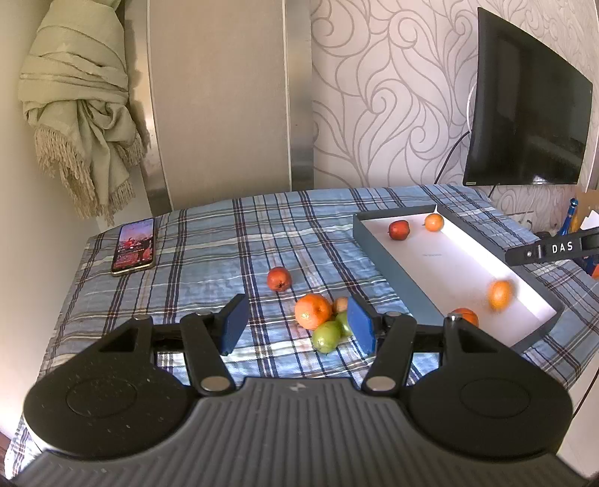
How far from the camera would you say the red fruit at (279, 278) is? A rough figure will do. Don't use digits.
Three hundred thirty-five millimetres
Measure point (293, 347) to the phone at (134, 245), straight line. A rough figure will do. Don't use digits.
Three hundred thirty-five millimetres
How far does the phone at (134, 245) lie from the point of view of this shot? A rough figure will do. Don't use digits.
Four hundred twenty-seven millimetres
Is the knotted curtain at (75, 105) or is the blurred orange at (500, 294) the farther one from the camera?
The knotted curtain
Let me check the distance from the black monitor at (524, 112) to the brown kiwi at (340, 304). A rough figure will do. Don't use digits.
Eight hundred seventy-seven millimetres
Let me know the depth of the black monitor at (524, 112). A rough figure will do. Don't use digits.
Six hundred eight millimetres
